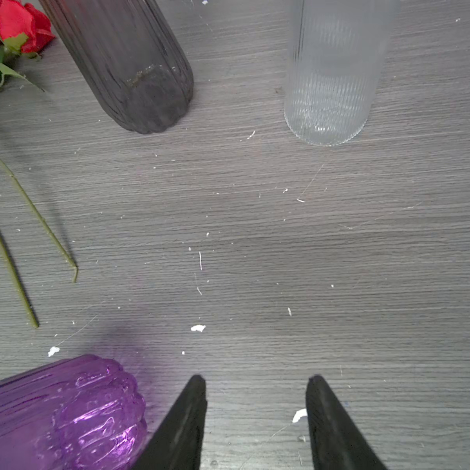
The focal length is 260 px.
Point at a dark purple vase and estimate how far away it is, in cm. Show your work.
Pixel: (116, 35)
Opposite edges: (83, 76), (169, 27)
Size in pixels = √((169 − 83)² + (76 − 27)²) = 99 px
Physical size ≈ 8.7 cm
Distance = focal length × physical size / size in pixels = 260 × 8.7 / 99 = 22.8 cm
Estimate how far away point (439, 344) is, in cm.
20.3
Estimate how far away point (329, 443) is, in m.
0.07
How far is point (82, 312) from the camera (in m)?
0.25
